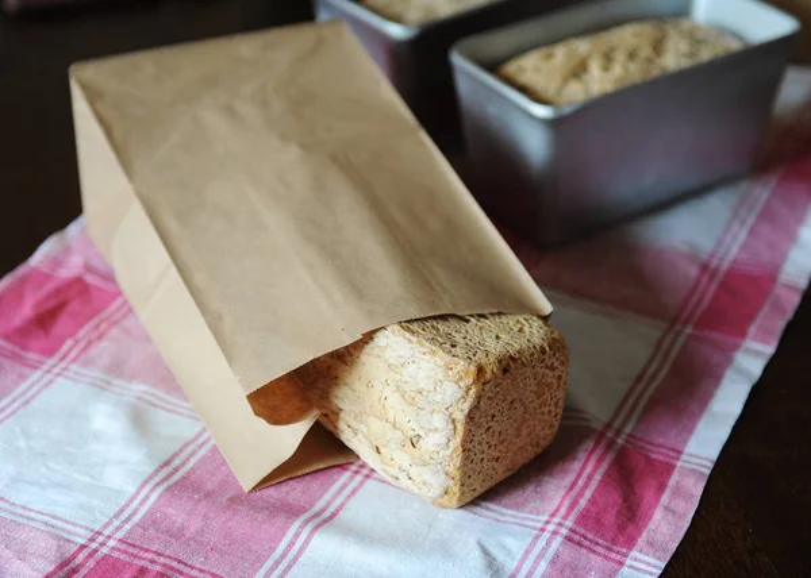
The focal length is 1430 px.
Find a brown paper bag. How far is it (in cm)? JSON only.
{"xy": [273, 222], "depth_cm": 92.3}
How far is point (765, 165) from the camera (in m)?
1.196
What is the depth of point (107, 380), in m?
0.983
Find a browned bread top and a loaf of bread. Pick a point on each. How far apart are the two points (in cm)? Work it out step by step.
Browned bread top: pixel (615, 58), depth ≈ 109.2 cm
Loaf of bread: pixel (445, 399), depth ≈ 83.6 cm
Difference in the image plane ≈ 27.8 cm
Depth difference = 109.2 − 83.6 = 25.6 cm
Straight-line distance = √(difference in the image plane² + depth difference²) = √(27.8² + 25.6²) = 37.8 cm
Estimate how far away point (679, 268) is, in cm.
108.3
